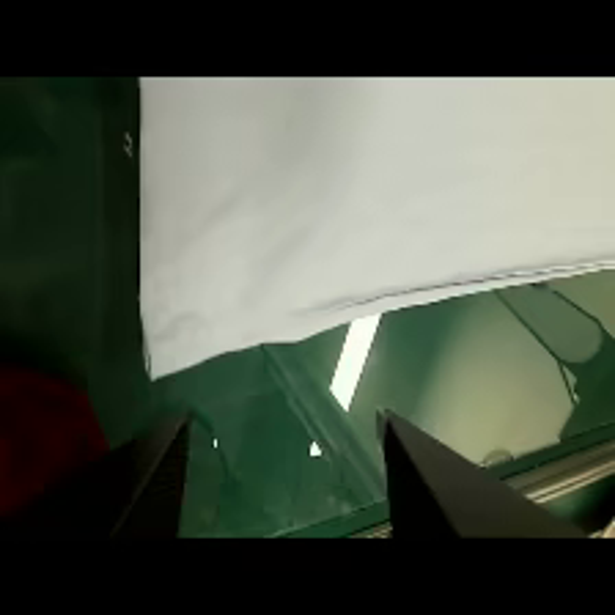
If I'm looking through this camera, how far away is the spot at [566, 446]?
Around 52.6 cm.
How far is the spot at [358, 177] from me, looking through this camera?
Around 25.3 cm.
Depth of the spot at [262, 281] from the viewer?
Around 26.2 cm.
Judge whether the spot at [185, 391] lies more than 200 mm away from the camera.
Yes.
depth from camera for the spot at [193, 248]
Around 24.0 cm.
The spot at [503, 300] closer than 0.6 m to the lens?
Yes.
